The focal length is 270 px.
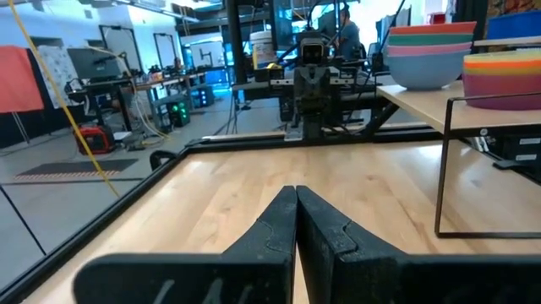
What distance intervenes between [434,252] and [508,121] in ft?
0.57

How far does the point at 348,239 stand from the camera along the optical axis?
65mm

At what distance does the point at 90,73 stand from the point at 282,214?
457.1 centimetres

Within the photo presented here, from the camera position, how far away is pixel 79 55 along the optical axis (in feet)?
11.98

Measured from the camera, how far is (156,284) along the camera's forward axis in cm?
3.6

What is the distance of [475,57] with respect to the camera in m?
0.35

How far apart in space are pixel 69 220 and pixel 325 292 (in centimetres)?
263.6

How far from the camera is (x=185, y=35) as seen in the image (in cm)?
496.9

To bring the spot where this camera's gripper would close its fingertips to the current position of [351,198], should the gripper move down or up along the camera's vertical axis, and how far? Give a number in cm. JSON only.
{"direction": "down", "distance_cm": 5.6}

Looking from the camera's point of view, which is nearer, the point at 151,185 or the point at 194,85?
the point at 151,185

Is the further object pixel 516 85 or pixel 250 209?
pixel 250 209

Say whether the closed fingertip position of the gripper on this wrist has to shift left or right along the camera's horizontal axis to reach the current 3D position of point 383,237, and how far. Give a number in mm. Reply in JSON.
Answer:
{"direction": "right", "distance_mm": 138}

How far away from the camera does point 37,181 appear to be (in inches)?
119.67

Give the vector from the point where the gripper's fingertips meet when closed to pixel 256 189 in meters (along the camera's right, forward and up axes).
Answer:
(-0.042, 0.434, -0.049)

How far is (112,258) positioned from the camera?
35 mm

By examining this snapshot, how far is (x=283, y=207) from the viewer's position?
3.34 inches

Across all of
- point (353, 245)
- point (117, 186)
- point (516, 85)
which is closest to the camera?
point (353, 245)

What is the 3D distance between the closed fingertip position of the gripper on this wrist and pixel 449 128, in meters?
0.28

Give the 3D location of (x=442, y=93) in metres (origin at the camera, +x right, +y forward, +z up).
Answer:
(0.309, 0.494, 0.113)

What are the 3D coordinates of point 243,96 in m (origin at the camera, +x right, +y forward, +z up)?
(-0.124, 1.150, 0.246)

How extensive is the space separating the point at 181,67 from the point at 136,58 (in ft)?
2.38

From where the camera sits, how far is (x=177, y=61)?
15.704 feet

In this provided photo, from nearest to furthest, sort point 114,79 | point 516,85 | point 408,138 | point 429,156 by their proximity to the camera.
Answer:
point 516,85 → point 429,156 → point 408,138 → point 114,79

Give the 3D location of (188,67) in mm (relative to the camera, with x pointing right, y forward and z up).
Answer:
(-1519, 4964, 1604)

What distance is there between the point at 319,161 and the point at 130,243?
16.39 inches

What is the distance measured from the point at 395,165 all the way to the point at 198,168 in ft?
1.50

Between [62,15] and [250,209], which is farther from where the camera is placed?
[62,15]
